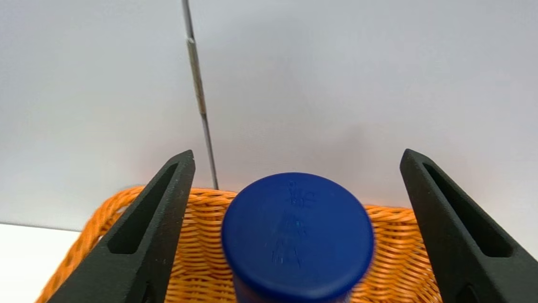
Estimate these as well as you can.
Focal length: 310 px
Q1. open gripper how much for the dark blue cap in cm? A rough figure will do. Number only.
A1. 5

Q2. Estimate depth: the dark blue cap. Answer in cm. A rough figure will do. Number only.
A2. 10

